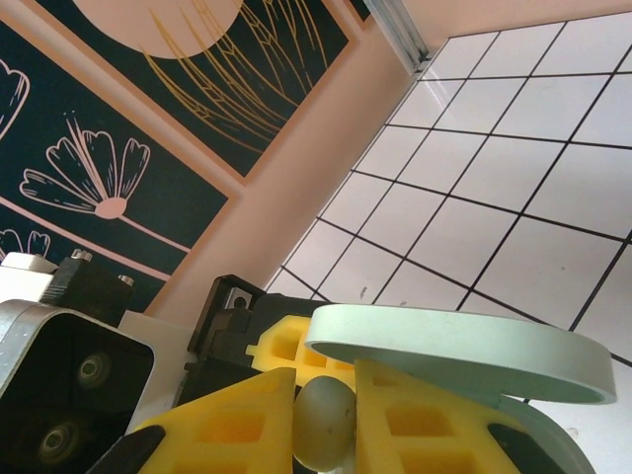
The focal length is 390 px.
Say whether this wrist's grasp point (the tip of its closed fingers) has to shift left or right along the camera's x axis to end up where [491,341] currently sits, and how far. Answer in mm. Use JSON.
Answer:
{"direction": "right", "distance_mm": 26}

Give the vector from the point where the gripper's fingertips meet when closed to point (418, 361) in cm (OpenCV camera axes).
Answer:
(2.4, -0.4, 0.5)

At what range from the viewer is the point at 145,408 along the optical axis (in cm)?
13.1

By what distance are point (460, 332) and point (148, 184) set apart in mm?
587

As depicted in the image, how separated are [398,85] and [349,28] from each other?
0.150m

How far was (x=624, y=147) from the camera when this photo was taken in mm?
388

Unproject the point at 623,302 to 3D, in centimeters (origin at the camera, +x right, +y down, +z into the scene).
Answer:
(25.6, 5.1, 32.1)

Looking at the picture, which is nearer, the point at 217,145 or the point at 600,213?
the point at 600,213

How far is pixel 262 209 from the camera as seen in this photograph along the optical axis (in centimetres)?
68.1

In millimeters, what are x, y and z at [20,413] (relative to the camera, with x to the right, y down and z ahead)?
(-66, 39, 86)

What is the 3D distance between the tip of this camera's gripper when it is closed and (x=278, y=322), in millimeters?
40

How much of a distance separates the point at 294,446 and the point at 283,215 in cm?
63.4

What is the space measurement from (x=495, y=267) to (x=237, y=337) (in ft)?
1.146

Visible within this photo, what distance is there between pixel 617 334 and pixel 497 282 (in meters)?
0.109

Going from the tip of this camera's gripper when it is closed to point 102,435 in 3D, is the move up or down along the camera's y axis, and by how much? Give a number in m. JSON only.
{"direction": "down", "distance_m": 0.018}

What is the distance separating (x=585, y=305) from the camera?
0.338 meters

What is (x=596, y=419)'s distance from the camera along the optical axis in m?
0.293

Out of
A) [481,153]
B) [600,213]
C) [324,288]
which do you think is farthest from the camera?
[324,288]

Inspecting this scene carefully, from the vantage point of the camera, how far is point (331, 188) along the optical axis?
676 mm

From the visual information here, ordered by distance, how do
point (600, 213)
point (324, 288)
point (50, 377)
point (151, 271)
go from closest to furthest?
point (50, 377)
point (600, 213)
point (324, 288)
point (151, 271)

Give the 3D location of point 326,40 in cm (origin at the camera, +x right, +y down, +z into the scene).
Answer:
(1.8, -34.3, 66.4)

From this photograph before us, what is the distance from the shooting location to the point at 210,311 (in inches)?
6.18

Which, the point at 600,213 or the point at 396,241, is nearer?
the point at 600,213

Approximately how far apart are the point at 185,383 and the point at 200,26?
56.2 cm

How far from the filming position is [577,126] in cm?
43.5

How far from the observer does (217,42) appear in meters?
0.574

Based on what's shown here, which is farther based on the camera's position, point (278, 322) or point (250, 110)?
point (250, 110)
